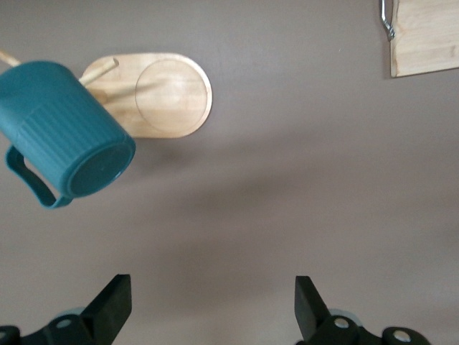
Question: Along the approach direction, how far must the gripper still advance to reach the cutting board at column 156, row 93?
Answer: 31 cm

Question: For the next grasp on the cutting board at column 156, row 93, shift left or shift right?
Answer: left

